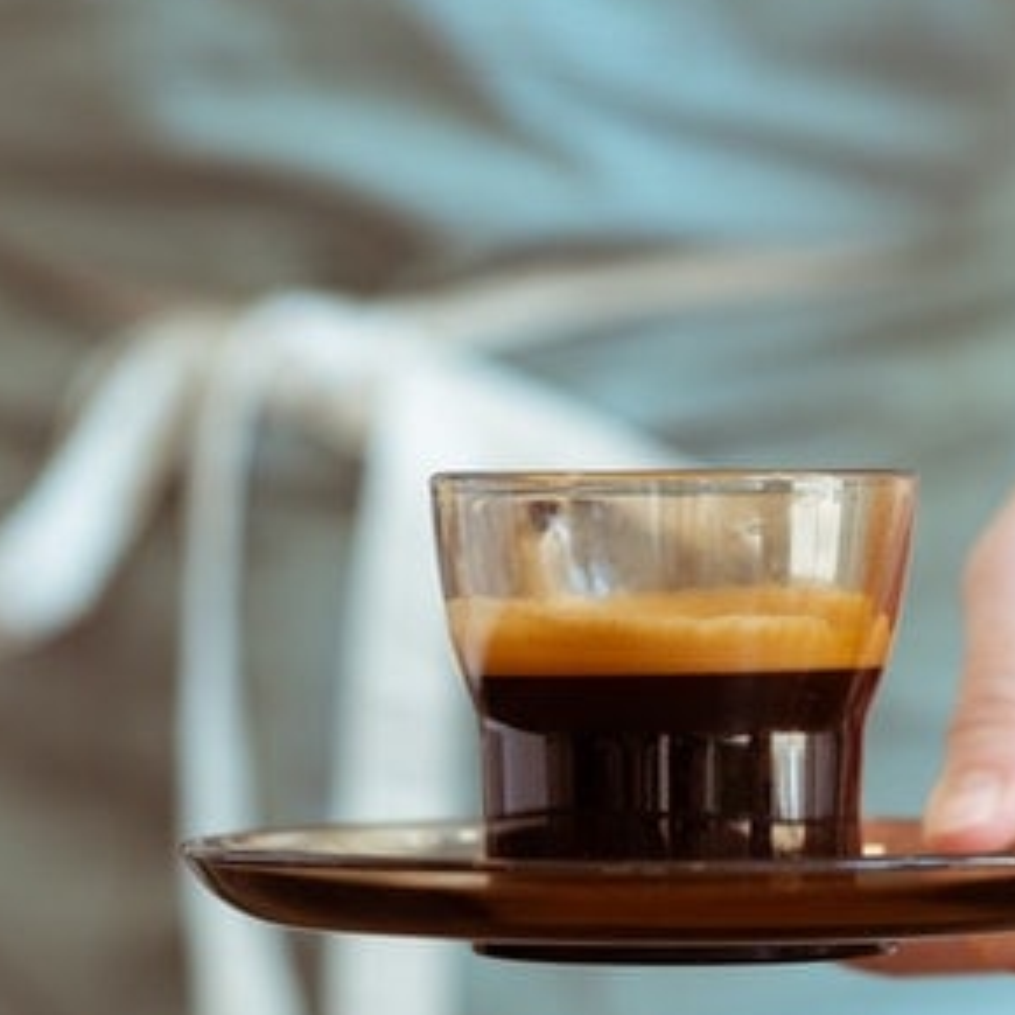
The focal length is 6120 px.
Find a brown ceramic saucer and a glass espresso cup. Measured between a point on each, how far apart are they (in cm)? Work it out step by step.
Brown ceramic saucer: at (670, 894), depth ≈ 80.5 cm
Glass espresso cup: at (673, 652), depth ≈ 86.8 cm
Gap in the image plane ≈ 3.4 cm
Depth gap = 86.8 - 80.5 = 6.3 cm
Total distance = sqrt(gap in the image plane^2 + depth gap^2) = sqrt(3.4^2 + 6.3^2) = 7.2 cm
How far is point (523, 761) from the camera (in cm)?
88.0
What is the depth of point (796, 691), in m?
0.873
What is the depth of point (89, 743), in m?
1.333
